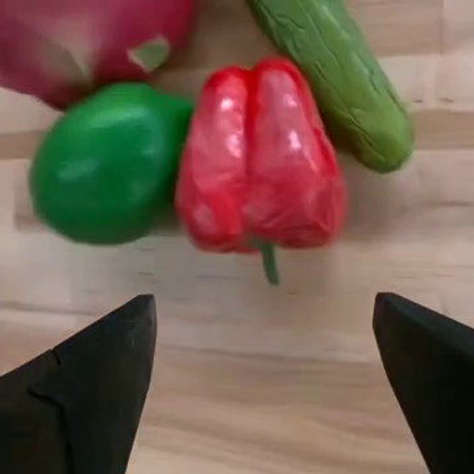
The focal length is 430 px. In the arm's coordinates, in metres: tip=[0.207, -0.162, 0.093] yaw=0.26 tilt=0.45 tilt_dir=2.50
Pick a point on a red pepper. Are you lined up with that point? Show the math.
Red pepper: at (262, 186)
Where the gripper would land: (314, 272)
Gap right in the image ≈ -0.012 m
Gap up in the image ≈ 0.037 m
Image right, in the arm's axes = (cos(yaw), sin(yaw)) = (cos(0.26), sin(0.26)) = (0.966, 0.257)
Image up, in the arm's axes = (-sin(yaw), cos(yaw)) = (-0.257, 0.966)
Move = gap right × image right + gap up × image up = -0.012 × (0.966, 0.257) + 0.037 × (-0.257, 0.966) = (-0.021, 0.033) m
New position = tip + move = (0.207, -0.162) + (-0.021, 0.033) = (0.186, -0.129) m
Length of the move = √((-0.021)² + 0.033²) = 0.039 m
Lined up (within 0.02 m)? 0.039 ≥ 0.02, so no
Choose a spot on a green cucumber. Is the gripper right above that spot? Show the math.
Green cucumber: at (311, 30)
Where the gripper would land: (314, 272)
Gap right in the image ≈ 0.002 m
Gap up in the image ≈ 0.107 m
Image right, in the arm's axes = (cos(yaw), sin(yaw)) = (cos(0.26), sin(0.26)) = (0.966, 0.257)
Image up, in the arm's axes = (-sin(yaw), cos(yaw)) = (-0.257, 0.966)
Move = gap right × image right + gap up × image up = 0.002 × (0.966, 0.257) + 0.107 × (-0.257, 0.966) = (-0.026, 0.104) m
New position = tip + move = (0.207, -0.162) + (-0.026, 0.104) = (0.181, -0.058) m
Length of the move = √((-0.026)² + 0.104²) = 0.107 m
Lined up (within 0.02 m)? 0.107 ≥ 0.02, so no
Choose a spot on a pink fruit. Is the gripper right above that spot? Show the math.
Pink fruit: at (59, 46)
Where the gripper would land: (314, 272)
Gap right in the image ≈ -0.094 m
Gap up in the image ≈ 0.095 m
Image right, in the arm's axes = (cos(yaw), sin(yaw)) = (cos(0.26), sin(0.26)) = (0.966, 0.257)
Image up, in the arm's axes = (-sin(yaw), cos(yaw)) = (-0.257, 0.966)
Move = gap right × image right + gap up × image up = -0.094 × (0.966, 0.257) + 0.095 × (-0.257, 0.966) = (-0.115, 0.068) m
New position = tip + move = (0.207, -0.162) + (-0.115, 0.068) = (0.092, -0.094) m
Length of the move = √((-0.115)² + 0.068²) = 0.134 m
Lined up (within 0.02 m)? 0.134 ≥ 0.02, so no
